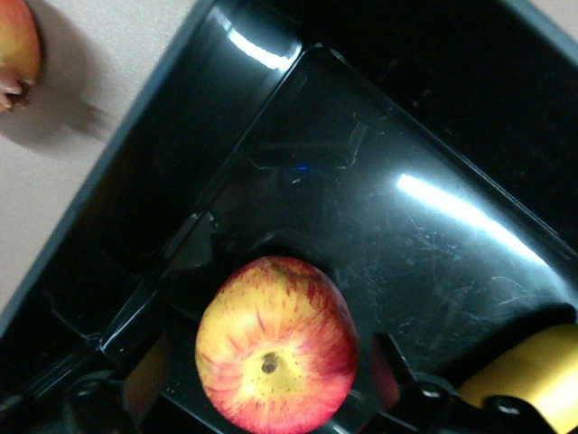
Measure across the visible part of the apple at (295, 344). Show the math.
Physical span ~ 6.7 cm
Edges: (195, 344), (357, 344)
Apparent span = 357 - 195 = 162 px
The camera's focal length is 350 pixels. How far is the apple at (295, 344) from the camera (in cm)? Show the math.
Depth = focal length * physical span / apparent span = 350 * 6.7 / 162 = 14.5 cm
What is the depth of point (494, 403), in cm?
9.9
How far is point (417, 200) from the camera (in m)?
0.188
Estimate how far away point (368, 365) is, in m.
0.208
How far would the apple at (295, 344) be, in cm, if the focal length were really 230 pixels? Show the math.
Depth = focal length * physical span / apparent span = 230 * 6.7 / 162 = 9.5 cm
